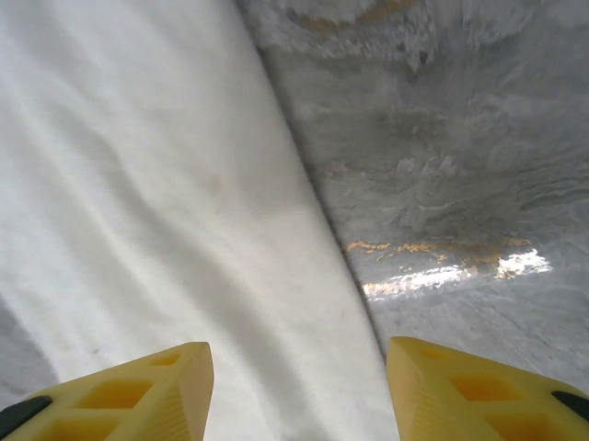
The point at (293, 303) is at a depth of 14.5 cm.
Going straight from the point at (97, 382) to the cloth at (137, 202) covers 9.9 cm.
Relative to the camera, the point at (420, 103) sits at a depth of 10.3 cm.
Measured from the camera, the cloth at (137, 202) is 15.6 cm away.
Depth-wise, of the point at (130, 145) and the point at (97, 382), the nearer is the point at (97, 382).
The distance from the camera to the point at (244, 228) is 14.1 cm.
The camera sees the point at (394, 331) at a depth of 13.3 cm.
